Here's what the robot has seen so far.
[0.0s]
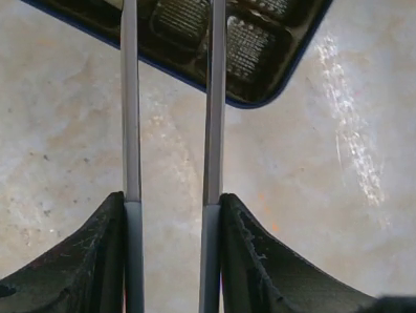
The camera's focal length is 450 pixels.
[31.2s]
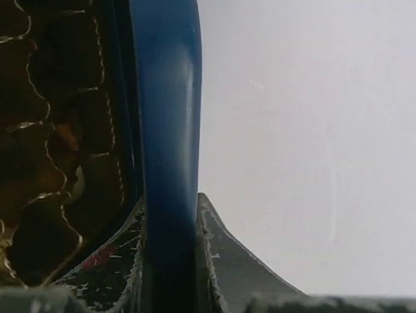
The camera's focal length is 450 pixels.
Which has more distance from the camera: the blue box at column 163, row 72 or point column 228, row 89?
Point column 228, row 89 is further.
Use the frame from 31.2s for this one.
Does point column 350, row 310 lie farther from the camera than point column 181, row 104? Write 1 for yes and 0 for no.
0
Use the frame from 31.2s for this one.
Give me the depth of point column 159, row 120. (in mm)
Point column 159, row 120 sits about 93mm away.
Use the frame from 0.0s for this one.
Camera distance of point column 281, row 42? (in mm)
About 247mm from the camera.
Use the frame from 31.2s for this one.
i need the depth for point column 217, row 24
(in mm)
It's about 427mm away.
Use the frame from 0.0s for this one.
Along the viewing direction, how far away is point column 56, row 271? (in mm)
It's roughly 82mm from the lens.
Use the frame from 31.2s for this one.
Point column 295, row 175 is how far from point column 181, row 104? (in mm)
303mm or so.
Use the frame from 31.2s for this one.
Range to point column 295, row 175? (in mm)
Its depth is about 387mm.
